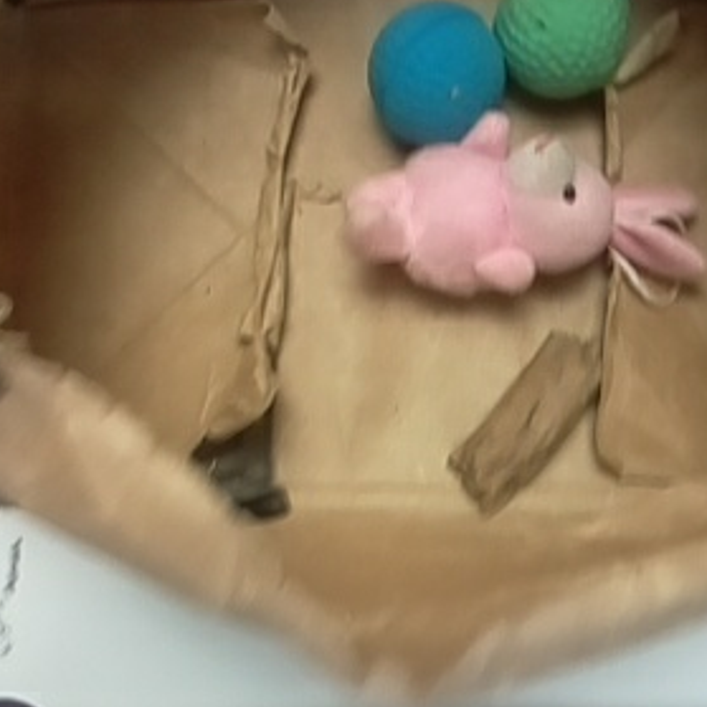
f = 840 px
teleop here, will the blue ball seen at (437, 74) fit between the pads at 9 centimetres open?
Yes
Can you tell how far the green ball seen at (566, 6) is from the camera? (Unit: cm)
Around 22.8 centimetres
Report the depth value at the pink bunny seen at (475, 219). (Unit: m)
Around 0.233 metres
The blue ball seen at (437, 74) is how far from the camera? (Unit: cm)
Around 22.9 centimetres
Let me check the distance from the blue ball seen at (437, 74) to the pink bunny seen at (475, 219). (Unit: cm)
Around 4.1 centimetres
